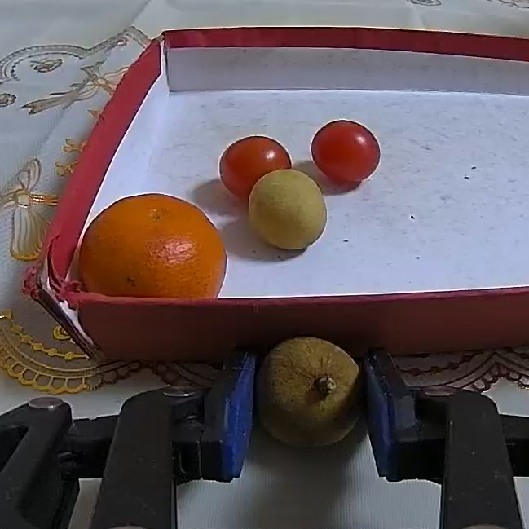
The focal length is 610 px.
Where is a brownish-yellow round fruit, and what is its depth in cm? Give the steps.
Position in the image: (310, 392)
Endpoints: (306, 449), (313, 338)
Size in the image = √((313 − 306)² + (449 − 338)²) = 111 px
Real size ≈ 2.7 cm
Distance from the camera = focal length × real size ÷ size in the image = 610 × 2.7 ÷ 111 = 14.8 cm
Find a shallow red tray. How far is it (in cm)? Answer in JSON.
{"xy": [478, 319], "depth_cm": 16.5}
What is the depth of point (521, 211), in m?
0.245
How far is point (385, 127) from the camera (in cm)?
29.9
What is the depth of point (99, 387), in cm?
16.8
